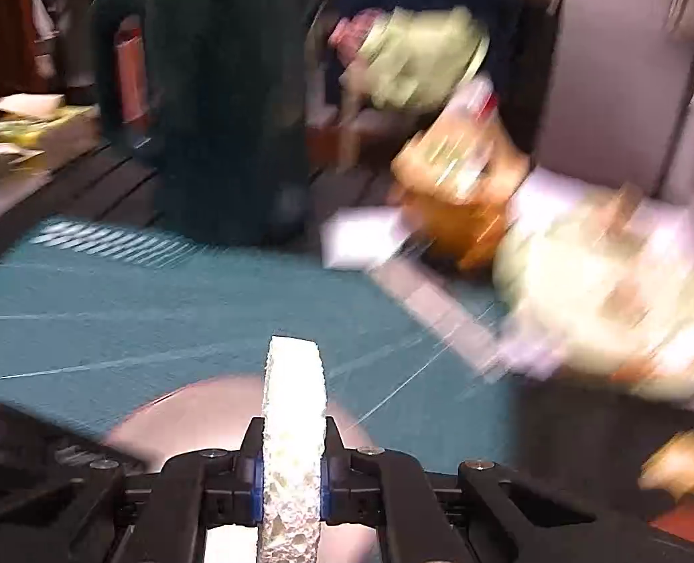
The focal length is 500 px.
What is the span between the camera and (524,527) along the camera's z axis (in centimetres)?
6.4

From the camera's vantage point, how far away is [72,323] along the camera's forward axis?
1.126 ft

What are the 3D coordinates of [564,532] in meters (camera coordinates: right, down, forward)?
(0.033, 0.036, 0.062)

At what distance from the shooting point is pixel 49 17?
1.80 meters

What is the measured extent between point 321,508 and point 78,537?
0.152 ft

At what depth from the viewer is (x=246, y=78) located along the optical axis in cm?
36.4

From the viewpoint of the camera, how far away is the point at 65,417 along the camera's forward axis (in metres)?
0.27

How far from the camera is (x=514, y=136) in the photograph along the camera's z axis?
5.877 ft

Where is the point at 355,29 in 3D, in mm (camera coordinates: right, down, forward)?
(37, -688, 1225)

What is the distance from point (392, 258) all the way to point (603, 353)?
0.20m

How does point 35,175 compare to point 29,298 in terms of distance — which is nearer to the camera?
point 29,298

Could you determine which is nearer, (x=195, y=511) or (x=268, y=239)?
(x=195, y=511)

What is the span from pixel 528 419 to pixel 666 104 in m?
1.85

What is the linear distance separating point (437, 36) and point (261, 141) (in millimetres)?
947

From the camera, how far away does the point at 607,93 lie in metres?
1.58

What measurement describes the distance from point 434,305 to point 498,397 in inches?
3.73

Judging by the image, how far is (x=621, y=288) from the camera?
35.8cm

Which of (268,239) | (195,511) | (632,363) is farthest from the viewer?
(268,239)

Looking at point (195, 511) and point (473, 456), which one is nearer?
point (195, 511)

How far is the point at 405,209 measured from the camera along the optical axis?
437 mm

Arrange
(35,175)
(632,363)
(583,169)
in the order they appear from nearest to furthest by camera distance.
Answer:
(632,363) → (35,175) → (583,169)

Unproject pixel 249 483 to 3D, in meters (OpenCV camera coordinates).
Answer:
(-0.018, 0.039, 0.088)

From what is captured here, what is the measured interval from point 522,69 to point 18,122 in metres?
1.63
